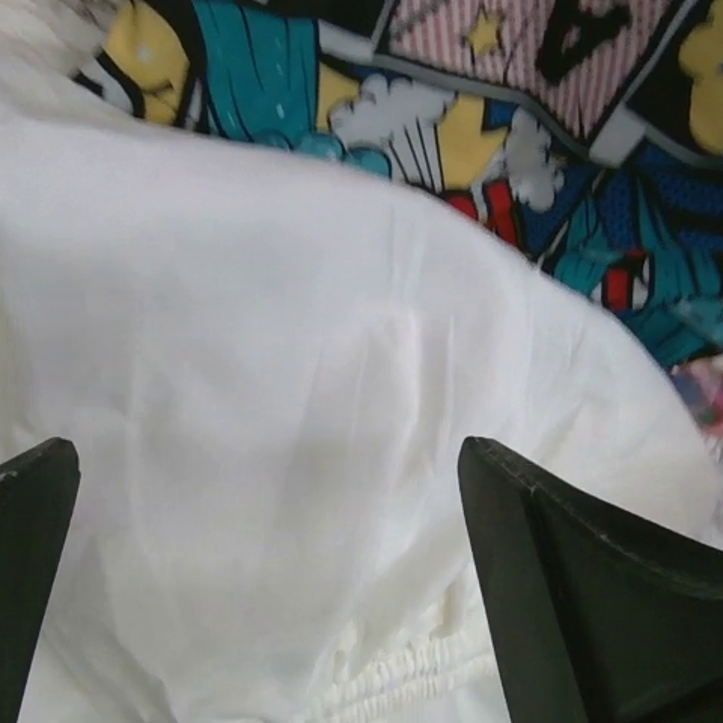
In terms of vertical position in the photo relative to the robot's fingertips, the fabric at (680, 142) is further up.
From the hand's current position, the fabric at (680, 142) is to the right.
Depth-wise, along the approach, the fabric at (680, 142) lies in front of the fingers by 11.4 centimetres.
